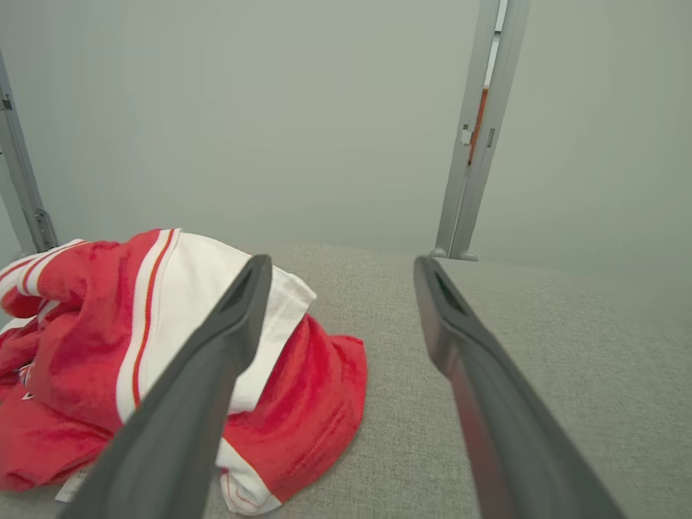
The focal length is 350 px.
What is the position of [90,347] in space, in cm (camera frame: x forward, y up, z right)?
(19.9, -5.2, -14.9)

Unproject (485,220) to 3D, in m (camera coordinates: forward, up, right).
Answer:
(0.749, 0.082, 0.292)

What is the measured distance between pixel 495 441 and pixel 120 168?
931 millimetres

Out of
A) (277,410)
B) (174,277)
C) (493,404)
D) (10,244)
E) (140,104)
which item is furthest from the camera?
(140,104)

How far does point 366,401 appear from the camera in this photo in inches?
10.10

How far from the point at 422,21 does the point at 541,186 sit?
15.08 inches

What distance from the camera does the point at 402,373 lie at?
281 mm

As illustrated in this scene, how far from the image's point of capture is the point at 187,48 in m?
0.647

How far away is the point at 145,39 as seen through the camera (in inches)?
25.40

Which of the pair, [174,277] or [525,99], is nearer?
[174,277]

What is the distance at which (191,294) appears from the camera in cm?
23.3

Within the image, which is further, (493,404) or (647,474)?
(647,474)

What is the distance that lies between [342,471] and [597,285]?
15.65 inches

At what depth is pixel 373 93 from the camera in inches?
25.85

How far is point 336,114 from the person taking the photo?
2.230ft

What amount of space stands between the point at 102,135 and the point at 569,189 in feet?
3.249

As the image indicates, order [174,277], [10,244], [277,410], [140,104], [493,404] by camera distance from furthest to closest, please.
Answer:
1. [140,104]
2. [10,244]
3. [174,277]
4. [277,410]
5. [493,404]

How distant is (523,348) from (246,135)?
2.088ft

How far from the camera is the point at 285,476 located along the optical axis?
19.1 centimetres

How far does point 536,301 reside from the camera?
387 millimetres

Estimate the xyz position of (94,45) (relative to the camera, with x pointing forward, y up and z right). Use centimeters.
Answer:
(65.7, 43.2, -50.7)

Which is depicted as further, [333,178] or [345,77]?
[333,178]

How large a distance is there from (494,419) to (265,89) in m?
0.730
